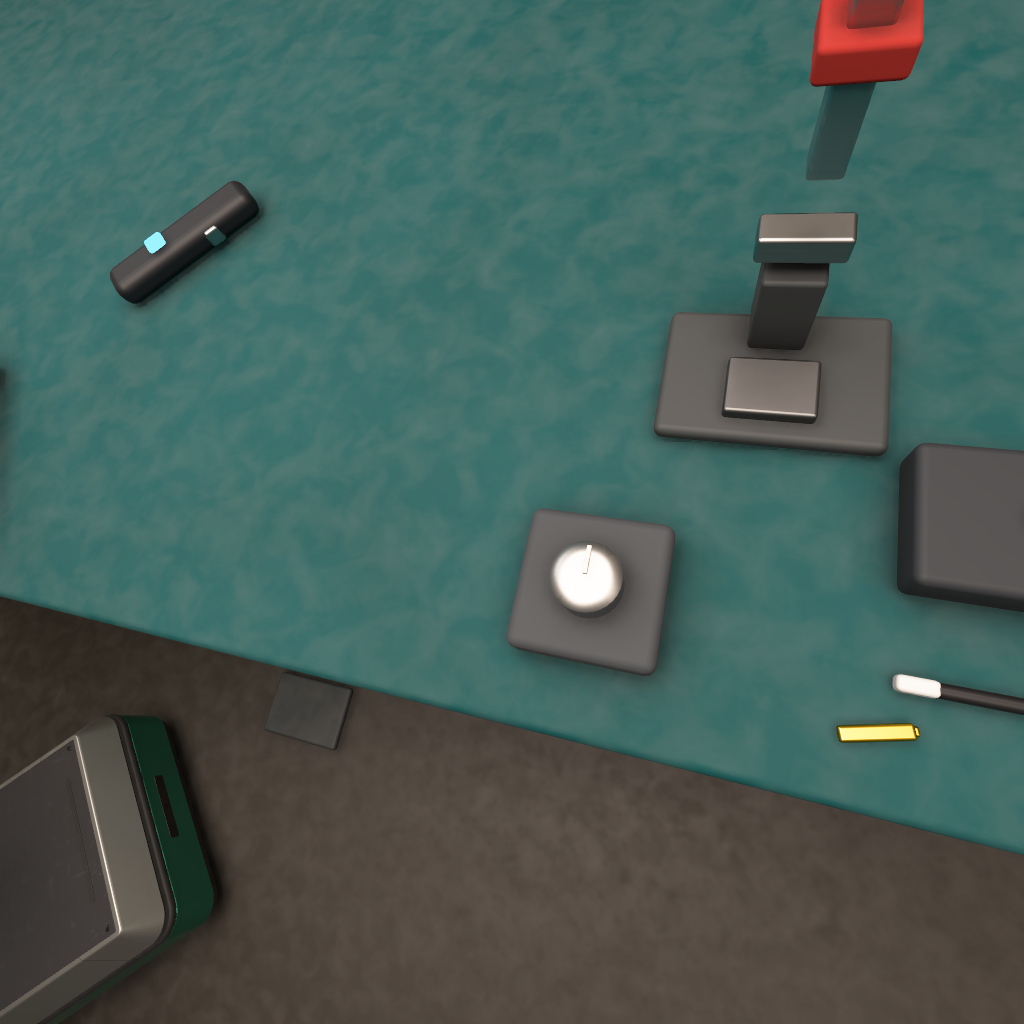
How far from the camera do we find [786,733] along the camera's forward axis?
45.1cm

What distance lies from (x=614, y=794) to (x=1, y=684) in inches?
67.09

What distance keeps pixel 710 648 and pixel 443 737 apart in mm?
939

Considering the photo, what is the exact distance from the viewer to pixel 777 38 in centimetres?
70.3

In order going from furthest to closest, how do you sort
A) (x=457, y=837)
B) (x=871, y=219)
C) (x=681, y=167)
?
(x=457, y=837)
(x=681, y=167)
(x=871, y=219)

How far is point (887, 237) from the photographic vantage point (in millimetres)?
577

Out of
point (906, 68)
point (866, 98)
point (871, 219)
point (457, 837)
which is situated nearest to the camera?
point (906, 68)

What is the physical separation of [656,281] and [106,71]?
115.8 cm

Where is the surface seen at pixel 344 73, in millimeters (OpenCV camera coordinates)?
(-259, -679, 887)

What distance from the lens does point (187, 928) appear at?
1158mm

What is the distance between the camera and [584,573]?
46.0 centimetres

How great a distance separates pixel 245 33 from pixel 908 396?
1195 mm

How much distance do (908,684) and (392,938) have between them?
117.4 centimetres

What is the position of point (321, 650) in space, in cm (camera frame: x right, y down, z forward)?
(-18.9, 13.7, 56.7)

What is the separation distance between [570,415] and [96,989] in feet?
4.778

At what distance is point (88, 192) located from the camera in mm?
940

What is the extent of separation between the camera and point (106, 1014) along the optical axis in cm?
124.4

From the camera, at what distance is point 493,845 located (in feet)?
3.874

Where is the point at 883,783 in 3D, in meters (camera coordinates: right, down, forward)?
(0.276, 0.202, 0.426)

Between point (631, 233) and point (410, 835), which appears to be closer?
point (631, 233)

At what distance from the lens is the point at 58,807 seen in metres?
1.161

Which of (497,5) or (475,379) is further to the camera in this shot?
(497,5)

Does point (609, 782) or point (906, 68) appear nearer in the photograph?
point (906, 68)
